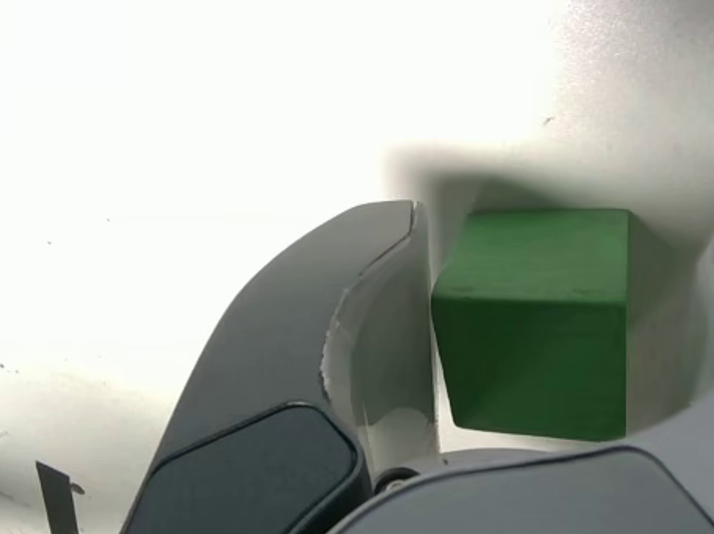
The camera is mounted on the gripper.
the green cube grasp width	0.038 m
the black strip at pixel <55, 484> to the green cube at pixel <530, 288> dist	0.318 m
